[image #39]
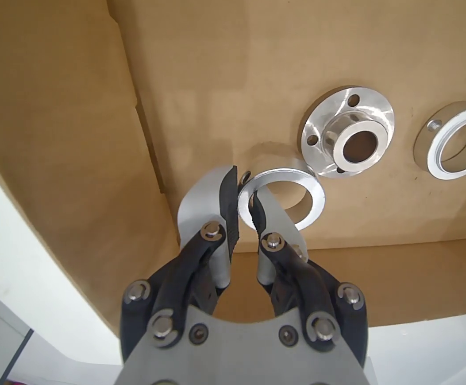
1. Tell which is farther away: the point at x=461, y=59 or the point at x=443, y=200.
The point at x=443, y=200.
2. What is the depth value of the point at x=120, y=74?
102 millimeters.
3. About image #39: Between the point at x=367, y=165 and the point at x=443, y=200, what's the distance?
102 millimeters.
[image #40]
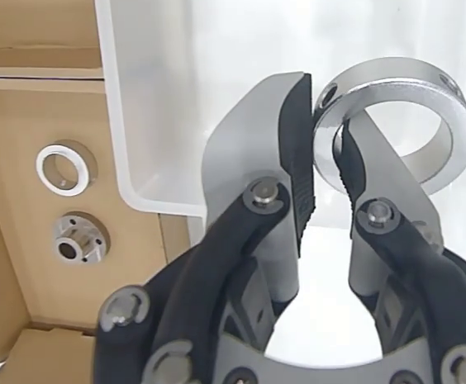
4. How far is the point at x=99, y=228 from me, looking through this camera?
414 millimeters.
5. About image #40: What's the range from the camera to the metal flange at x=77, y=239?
414 millimeters.
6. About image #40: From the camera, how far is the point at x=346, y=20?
261 millimeters.
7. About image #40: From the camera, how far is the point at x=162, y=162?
286 millimeters.
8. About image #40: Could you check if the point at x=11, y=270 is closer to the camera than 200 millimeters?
No.
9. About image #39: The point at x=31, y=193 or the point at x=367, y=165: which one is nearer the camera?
The point at x=31, y=193.
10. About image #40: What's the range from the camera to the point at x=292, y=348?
431 millimeters.
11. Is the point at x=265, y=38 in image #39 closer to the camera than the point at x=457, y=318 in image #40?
No.
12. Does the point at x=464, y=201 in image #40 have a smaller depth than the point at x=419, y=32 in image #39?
No.
